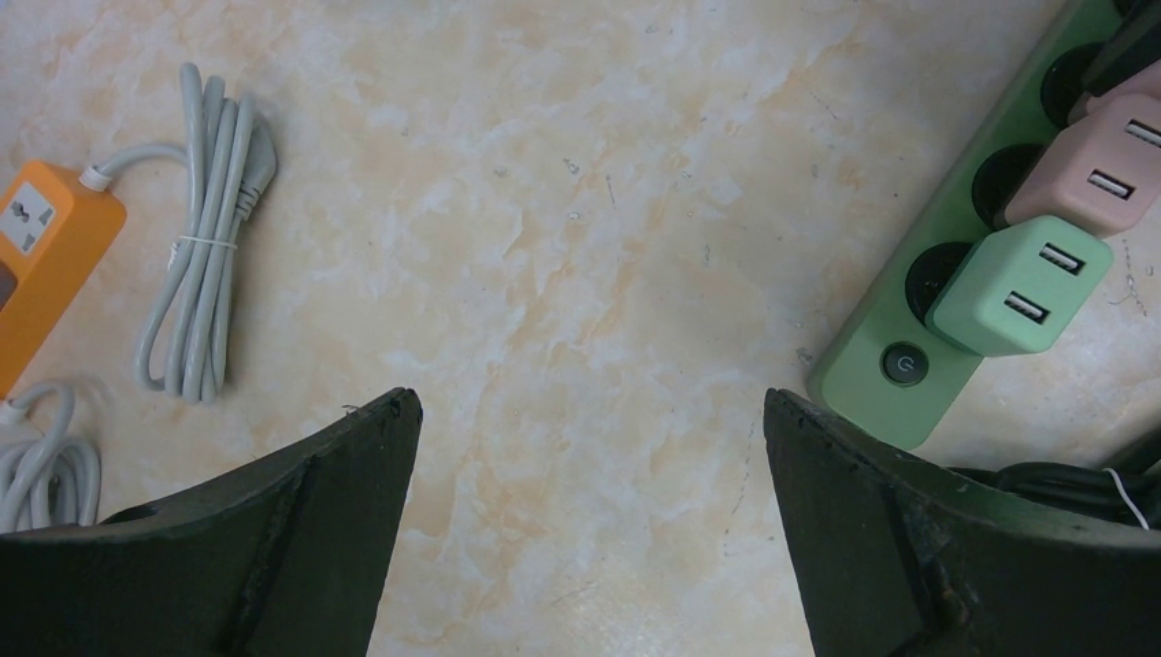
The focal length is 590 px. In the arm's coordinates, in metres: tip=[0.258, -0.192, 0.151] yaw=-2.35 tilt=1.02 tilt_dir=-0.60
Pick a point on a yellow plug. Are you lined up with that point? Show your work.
Yellow plug: pixel (62, 219)
Spot straight below the gripper: (670, 403)
Offset right in the image ≈ -0.342 m
Offset up in the image ≈ 0.104 m
Image right, in the arm's axes = (cos(yaw), sin(yaw)) = (cos(-2.35), sin(-2.35)) = (-0.703, -0.711)
Image up, in the arm's axes = (-sin(yaw), cos(yaw)) = (0.711, -0.703)
Move = offset right × image right + offset up × image up = -0.342 × (-0.703, -0.711) + 0.104 × (0.711, -0.703) = (0.314, 0.170) m
Target = tip + move = (0.258, -0.192) + (0.314, 0.170) = (0.572, -0.022) m
Length of the move = √(0.314² + 0.170²) = 0.357 m
Lined up (within 0.02 m)? 0.357 ≥ 0.02, so no
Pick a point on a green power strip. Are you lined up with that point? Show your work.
Green power strip: pixel (897, 411)
Spot straight below the gripper: (670, 403)
Offset right in the image ≈ 0.093 m
Offset up in the image ≈ -0.003 m
Image right, in the arm's axes = (cos(yaw), sin(yaw)) = (cos(-2.35), sin(-2.35)) = (-0.703, -0.711)
Image up, in the arm's axes = (-sin(yaw), cos(yaw)) = (0.711, -0.703)
Move = offset right × image right + offset up × image up = 0.093 × (-0.703, -0.711) + (-0.003) × (0.711, -0.703) = (-0.068, -0.064) m
Target = tip + move = (0.258, -0.192) + (-0.068, -0.064) = (0.190, -0.256) m
Length of the move = √((-0.068)² + (-0.064)²) = 0.093 m
Lined up (within 0.02 m)? 0.093 ≥ 0.02, so no
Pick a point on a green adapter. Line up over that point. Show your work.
Green adapter: pixel (1030, 274)
Spot straight below the gripper: (670, 403)
Offset right in the image ≈ 0.123 m
Offset up in the image ≈ 0.040 m
Image right, in the arm's axes = (cos(yaw), sin(yaw)) = (cos(-2.35), sin(-2.35)) = (-0.703, -0.711)
Image up, in the arm's axes = (-sin(yaw), cos(yaw)) = (0.711, -0.703)
Move = offset right × image right + offset up × image up = 0.123 × (-0.703, -0.711) + 0.040 × (0.711, -0.703) = (-0.058, -0.116) m
Target = tip + move = (0.258, -0.192) + (-0.058, -0.116) = (0.200, -0.308) m
Length of the move = √((-0.058)² + (-0.116)²) = 0.130 m
Lined up to begin with (within 0.02 m)? 0.130 ≥ 0.02, so no
